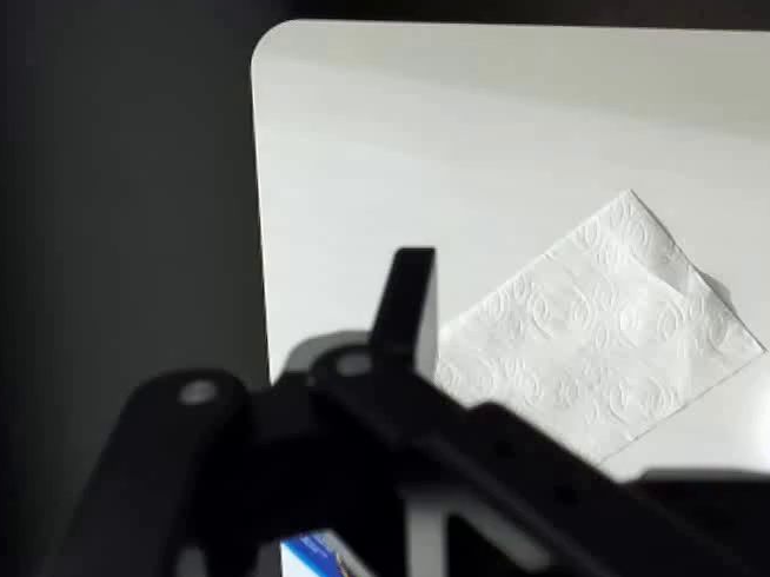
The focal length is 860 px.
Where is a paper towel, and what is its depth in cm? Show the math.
Location: (604, 337)
Opposite edges: (527, 266), (648, 430)
Apparent size = √((648 - 527)² + (430 - 266)²) = 204 px
True size ≈ 18.1 cm
Depth = focal length × true size / apparent size = 860 × 18.1 / 204 = 76.3 cm
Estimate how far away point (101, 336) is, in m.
1.078
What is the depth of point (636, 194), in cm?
70.1
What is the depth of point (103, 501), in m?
0.089
